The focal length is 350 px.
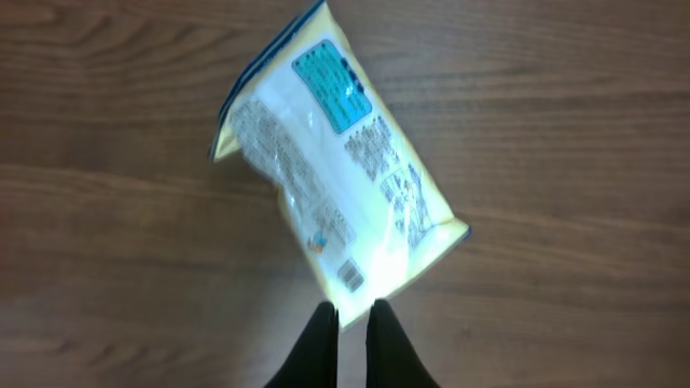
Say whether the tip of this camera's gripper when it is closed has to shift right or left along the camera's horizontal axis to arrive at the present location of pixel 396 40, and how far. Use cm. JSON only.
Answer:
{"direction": "right", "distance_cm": 3.9}

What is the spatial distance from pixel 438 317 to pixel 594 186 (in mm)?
181

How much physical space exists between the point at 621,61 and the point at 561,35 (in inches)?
2.24

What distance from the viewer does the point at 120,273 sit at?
0.305 m

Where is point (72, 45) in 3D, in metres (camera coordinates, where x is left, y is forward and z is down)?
(0.208, 0.264, -0.114)

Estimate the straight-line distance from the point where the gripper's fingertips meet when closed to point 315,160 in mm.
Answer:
141

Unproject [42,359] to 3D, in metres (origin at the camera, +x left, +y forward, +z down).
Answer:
(0.281, 0.320, 0.152)

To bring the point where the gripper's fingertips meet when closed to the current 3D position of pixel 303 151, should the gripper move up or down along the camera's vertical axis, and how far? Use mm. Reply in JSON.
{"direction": "up", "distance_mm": 61}

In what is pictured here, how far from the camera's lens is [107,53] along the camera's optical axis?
0.872 ft

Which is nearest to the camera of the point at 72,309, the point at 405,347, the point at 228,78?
the point at 405,347

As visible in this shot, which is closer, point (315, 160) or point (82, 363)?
point (315, 160)

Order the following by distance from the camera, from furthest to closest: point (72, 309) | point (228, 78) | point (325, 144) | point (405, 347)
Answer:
point (72, 309) > point (228, 78) > point (325, 144) > point (405, 347)

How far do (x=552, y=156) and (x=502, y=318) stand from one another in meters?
0.156

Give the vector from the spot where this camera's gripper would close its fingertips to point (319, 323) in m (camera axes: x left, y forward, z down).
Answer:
(0.005, -0.017, -0.005)

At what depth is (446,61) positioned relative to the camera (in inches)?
10.89

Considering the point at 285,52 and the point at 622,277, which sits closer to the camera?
the point at 285,52

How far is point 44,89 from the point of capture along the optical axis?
0.884 feet

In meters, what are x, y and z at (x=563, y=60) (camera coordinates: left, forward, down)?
(-0.175, 0.280, -0.108)

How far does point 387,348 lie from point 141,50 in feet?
0.965

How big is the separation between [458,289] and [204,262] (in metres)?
0.230

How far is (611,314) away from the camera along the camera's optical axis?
0.333m

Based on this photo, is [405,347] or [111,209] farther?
[111,209]

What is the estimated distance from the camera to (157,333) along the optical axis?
31.9 centimetres

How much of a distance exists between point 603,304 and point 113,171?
1.494 feet

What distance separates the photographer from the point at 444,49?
0.900 feet

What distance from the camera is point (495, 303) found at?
0.326 metres

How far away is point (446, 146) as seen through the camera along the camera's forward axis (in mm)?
291
